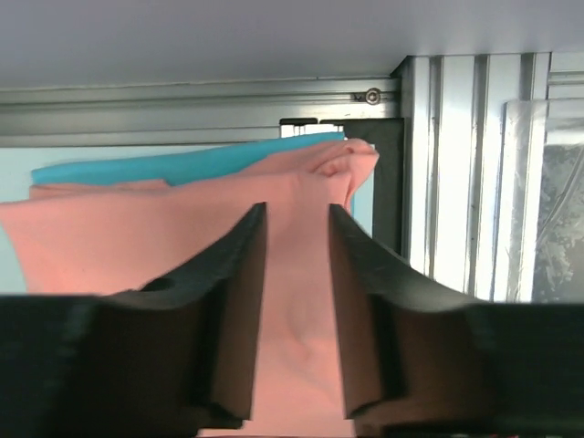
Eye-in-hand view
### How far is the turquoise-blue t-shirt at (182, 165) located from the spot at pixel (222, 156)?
about 30 millimetres

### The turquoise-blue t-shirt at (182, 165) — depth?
about 255 millimetres

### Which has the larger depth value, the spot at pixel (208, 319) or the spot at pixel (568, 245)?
the spot at pixel (568, 245)

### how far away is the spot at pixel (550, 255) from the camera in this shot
about 253 millimetres

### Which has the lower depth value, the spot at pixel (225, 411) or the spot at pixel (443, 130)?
the spot at pixel (225, 411)

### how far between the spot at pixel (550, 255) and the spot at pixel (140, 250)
about 282 millimetres

